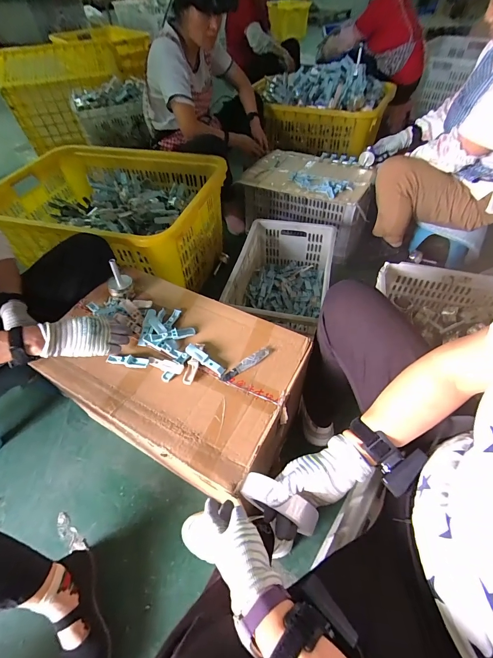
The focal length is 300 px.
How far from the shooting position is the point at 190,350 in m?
0.664

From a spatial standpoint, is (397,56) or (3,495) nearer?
(3,495)

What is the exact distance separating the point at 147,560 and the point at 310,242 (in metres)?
1.094

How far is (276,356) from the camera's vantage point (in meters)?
0.657

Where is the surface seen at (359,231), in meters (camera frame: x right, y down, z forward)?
(0.471, -0.402, 1.243)

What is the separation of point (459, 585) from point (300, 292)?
35.27 inches

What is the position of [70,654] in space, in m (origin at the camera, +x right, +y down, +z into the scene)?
(-0.343, 0.636, 0.585)

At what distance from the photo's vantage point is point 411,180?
3.155ft

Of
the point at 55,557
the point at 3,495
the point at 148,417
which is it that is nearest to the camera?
the point at 148,417

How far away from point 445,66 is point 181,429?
8.706 ft

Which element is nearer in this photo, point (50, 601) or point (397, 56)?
point (50, 601)

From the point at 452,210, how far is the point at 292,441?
95.6 centimetres

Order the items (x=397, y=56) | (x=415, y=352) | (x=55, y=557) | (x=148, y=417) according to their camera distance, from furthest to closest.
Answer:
(x=397, y=56)
(x=55, y=557)
(x=148, y=417)
(x=415, y=352)

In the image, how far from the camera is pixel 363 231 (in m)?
1.241

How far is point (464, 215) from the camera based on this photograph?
1067 mm

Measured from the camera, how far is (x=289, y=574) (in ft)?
2.272

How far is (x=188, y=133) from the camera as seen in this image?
4.436 ft

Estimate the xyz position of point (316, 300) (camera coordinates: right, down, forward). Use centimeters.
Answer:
(24.8, -9.9, 105.9)

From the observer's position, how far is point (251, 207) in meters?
1.403

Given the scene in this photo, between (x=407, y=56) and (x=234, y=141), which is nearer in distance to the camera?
(x=234, y=141)

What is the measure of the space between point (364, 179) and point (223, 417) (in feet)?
3.782

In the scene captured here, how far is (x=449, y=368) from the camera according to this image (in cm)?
39.6

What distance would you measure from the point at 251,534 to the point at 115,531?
53.7cm
